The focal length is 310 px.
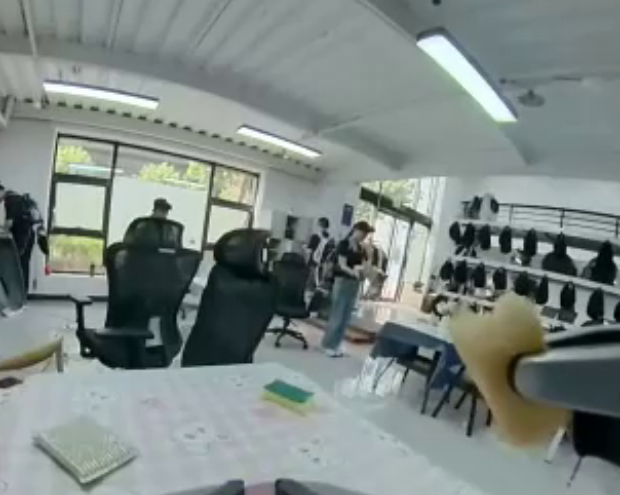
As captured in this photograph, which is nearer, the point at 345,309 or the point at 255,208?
the point at 345,309

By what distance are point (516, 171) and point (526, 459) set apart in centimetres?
346.2

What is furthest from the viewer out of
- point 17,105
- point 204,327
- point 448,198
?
point 448,198

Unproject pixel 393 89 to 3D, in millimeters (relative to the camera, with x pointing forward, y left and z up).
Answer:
(3066, -833, 1567)

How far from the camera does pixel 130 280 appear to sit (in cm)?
129.8

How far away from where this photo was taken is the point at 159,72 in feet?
9.283

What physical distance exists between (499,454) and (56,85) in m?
5.079

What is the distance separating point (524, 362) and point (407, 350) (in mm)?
2879

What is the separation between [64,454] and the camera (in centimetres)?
23.1

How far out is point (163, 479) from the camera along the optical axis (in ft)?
0.869

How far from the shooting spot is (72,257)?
4.015m

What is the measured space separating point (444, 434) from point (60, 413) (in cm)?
248.9

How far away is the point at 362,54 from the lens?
2.611 meters

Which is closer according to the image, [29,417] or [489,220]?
[29,417]

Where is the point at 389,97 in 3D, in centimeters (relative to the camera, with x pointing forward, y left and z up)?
(322.7, -82.8, 155.6)

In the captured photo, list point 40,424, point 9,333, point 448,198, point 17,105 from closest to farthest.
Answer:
point 40,424 → point 9,333 → point 17,105 → point 448,198

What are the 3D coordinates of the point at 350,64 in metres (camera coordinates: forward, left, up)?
(2.789, -0.393, 1.662)

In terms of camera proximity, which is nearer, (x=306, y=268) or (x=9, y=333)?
(x=9, y=333)

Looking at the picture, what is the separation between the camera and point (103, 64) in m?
2.508

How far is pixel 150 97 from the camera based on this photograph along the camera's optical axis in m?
3.018

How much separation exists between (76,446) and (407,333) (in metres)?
2.641

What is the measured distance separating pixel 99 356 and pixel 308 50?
2.867m

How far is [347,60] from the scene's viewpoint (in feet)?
8.981
